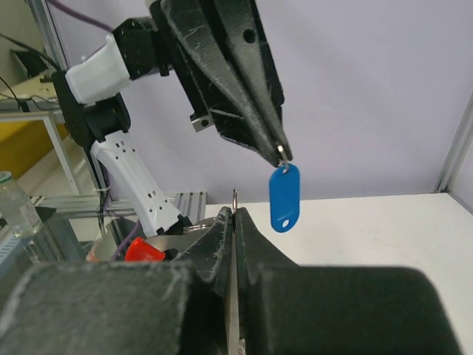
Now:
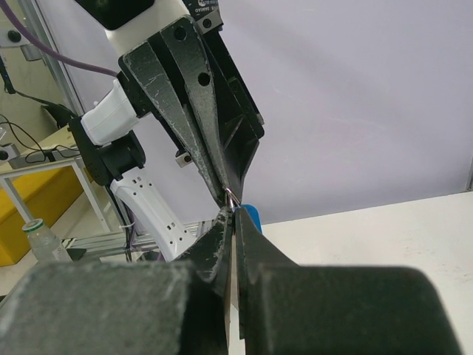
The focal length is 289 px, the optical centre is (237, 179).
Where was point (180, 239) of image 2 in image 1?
[160, 208]
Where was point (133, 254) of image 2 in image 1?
[105, 218]
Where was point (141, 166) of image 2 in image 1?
[125, 131]
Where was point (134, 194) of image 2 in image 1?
[117, 158]
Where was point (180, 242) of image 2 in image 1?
[160, 211]
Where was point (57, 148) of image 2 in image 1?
[33, 98]
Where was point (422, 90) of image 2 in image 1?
[411, 91]
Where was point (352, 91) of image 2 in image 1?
[346, 82]
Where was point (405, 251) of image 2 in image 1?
[372, 243]
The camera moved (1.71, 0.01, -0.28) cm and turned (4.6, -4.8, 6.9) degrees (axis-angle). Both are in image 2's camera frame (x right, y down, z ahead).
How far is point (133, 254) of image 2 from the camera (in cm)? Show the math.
Match in image 1: (105, 218)
Lens distortion: small
Without the rotation = (105, 218) rotated by (-4.6, 4.8, -6.9) degrees = (138, 254)
Parallax in x = 138 − 133 = 5 px, too small to triangulate
Estimated depth ≈ 83.4 cm
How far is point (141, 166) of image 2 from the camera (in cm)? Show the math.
Match in image 1: (125, 131)
Lens distortion: small
Without the rotation = (125, 131) rotated by (-4.6, 4.8, -6.9) degrees = (149, 167)
Parallax in x = 149 − 141 = 8 px, too small to triangulate
Estimated depth ≈ 53.4 cm
